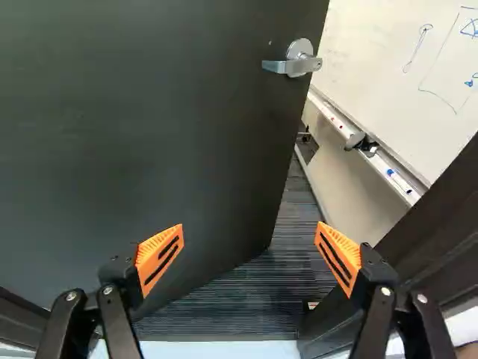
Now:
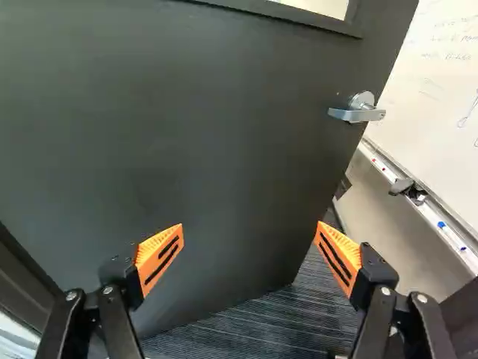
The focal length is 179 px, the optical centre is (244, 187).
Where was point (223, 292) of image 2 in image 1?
[201, 268]
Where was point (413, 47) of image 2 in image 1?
out of view
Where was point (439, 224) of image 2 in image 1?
[388, 171]
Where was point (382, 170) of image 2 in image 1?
[340, 128]
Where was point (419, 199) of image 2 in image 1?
[371, 151]
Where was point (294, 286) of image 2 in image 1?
[271, 249]
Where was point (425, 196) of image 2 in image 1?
[376, 147]
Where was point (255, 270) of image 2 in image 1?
[228, 241]
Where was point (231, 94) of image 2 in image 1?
[140, 52]
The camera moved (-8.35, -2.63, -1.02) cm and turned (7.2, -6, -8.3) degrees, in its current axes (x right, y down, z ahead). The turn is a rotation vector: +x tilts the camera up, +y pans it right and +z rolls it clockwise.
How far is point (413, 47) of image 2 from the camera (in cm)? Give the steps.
Match in image 1: out of view, so can't triangulate
Estimated depth ≈ 91.5 cm
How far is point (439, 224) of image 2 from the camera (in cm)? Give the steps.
Match in image 1: (388, 171)
Lens distortion: too large to triangulate
Estimated depth ≈ 62.4 cm
